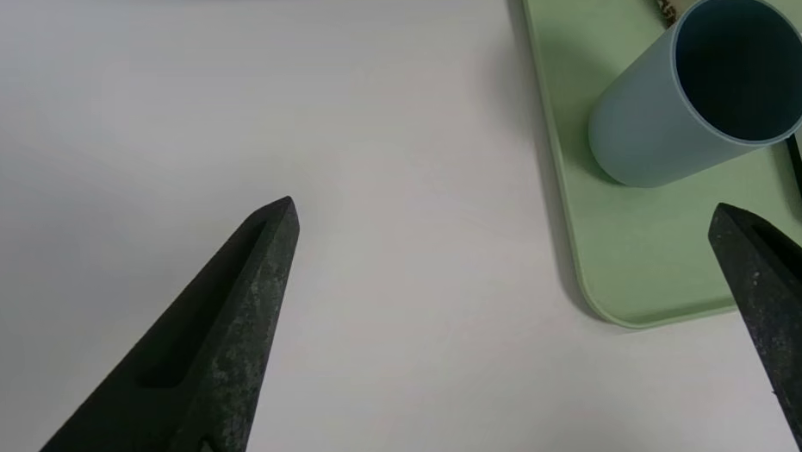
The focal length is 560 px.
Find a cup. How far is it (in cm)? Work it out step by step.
Position in the image: (725, 45)
Edge pixels: (623, 183), (790, 23)
Apparent size = √((790 − 623)² + (183 − 23)²) = 231 px
Real size ≈ 11.1 cm
Distance from the camera = focal length × real size ÷ apparent size = 560 × 11.1 ÷ 231 = 26.9 cm
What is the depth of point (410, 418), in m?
0.297
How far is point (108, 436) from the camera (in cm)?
6.7
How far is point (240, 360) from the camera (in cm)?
9.0
